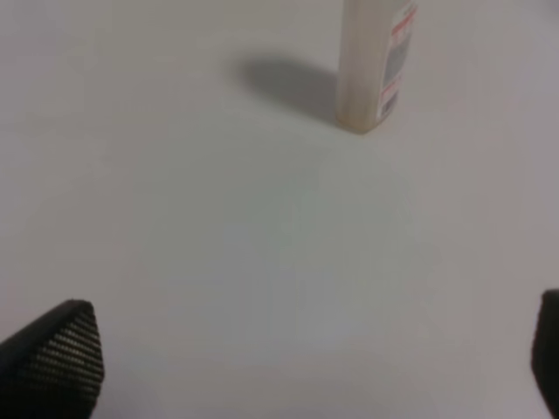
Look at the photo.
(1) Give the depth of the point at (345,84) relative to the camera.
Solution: I'd estimate 0.421 m.
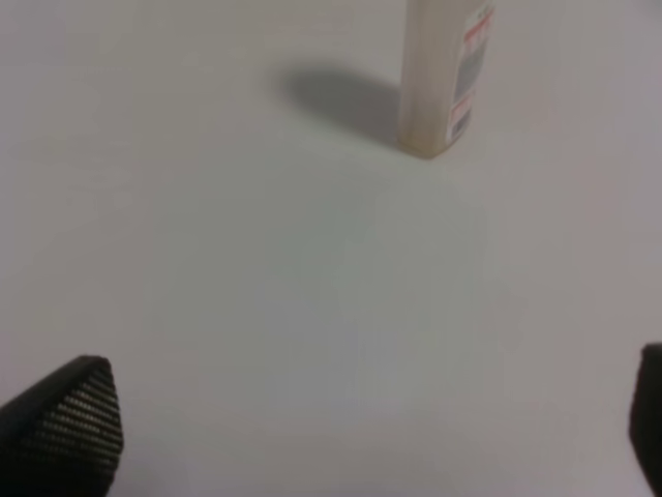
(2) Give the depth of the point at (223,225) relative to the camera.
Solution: I'd estimate 0.405 m.
